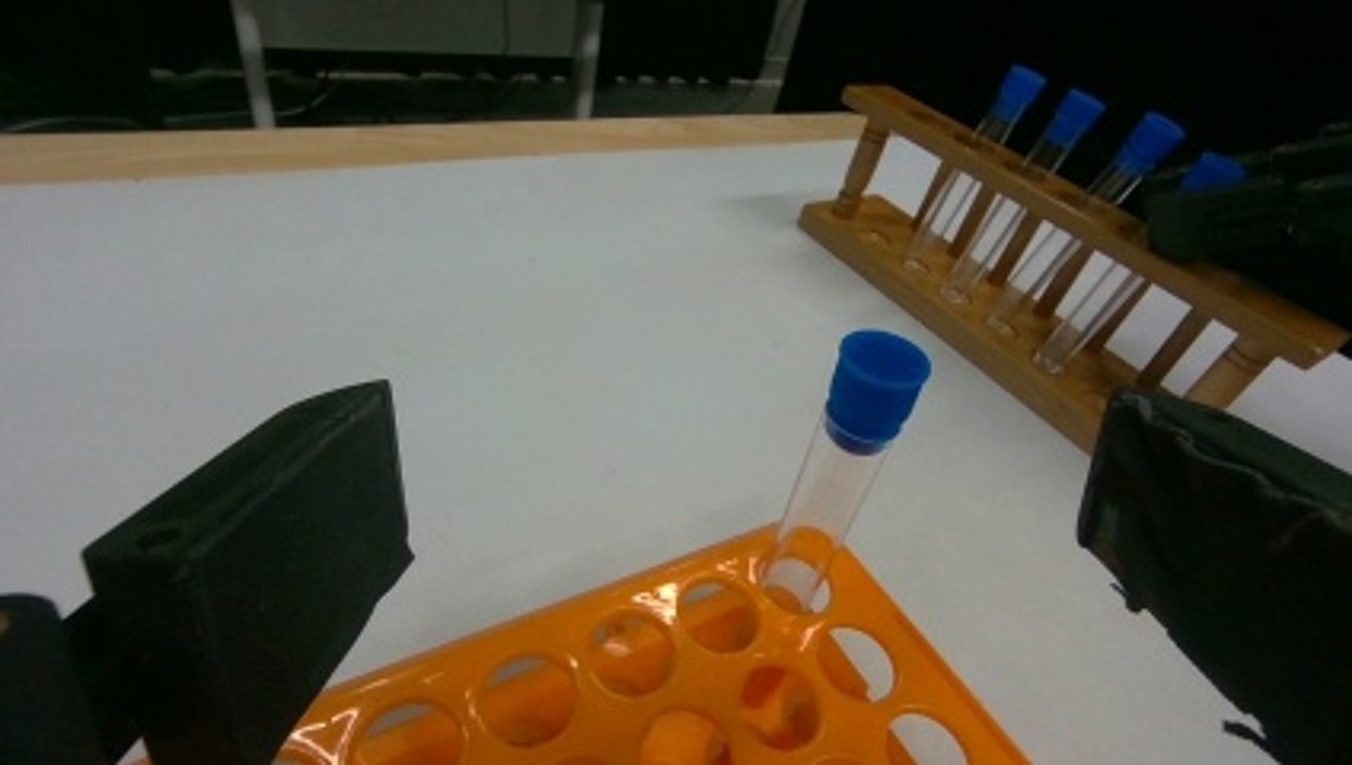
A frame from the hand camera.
Q1. Next: the blue-capped test tube at (1021, 87) or the wooden rack at (856, 221), which is closer to the camera?
A1. the blue-capped test tube

Q2. Tell me the distance between the wooden rack at (856, 221) and the blue cap at (881, 374). Round it. Don't use digits.
A2. thirty-one centimetres

Q3. Tell me if the blue cap at (881, 374) would slide into a 3 centimetres opening without touching the sides. Yes or no?
A3. yes

Q4. Report the longest visible dimension of the blue cap at (881, 374). Round it. Don't use digits.
A4. two centimetres

